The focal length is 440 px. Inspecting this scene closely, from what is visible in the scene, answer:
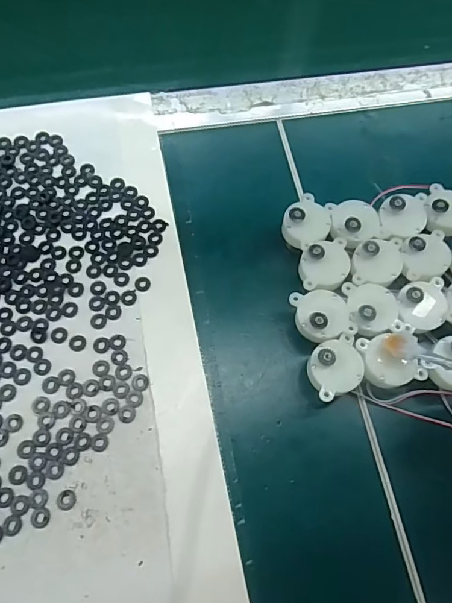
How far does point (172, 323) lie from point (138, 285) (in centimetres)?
3.6

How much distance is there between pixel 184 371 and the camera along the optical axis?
0.921 ft

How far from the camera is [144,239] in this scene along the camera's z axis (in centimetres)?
31.1

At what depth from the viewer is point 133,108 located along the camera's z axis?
35.4cm

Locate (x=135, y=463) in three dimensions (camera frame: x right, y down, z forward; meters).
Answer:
(-0.054, 0.096, 0.259)

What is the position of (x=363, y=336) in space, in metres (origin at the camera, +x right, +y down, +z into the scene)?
(0.086, 0.022, 0.271)

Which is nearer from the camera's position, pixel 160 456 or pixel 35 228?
pixel 160 456

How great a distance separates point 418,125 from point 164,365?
285 millimetres

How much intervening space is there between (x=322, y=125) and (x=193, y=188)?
12.3 cm

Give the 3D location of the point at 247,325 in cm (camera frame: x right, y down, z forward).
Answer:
(1.5, 1.7, 29.5)

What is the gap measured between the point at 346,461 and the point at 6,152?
0.33 m

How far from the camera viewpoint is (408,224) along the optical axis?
0.981 feet

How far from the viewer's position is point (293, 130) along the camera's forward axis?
0.35 meters

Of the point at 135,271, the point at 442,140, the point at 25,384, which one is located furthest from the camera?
the point at 442,140

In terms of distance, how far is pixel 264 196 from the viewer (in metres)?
0.34

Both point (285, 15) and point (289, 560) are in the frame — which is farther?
point (285, 15)

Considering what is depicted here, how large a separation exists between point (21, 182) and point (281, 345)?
224 mm

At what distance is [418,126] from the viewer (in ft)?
1.19

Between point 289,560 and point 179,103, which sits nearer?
point 289,560

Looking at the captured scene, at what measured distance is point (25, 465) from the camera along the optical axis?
0.26 metres

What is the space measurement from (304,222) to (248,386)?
0.12 m

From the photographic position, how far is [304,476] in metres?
0.26

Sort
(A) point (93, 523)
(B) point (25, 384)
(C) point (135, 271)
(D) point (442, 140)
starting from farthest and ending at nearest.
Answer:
(D) point (442, 140)
(C) point (135, 271)
(B) point (25, 384)
(A) point (93, 523)
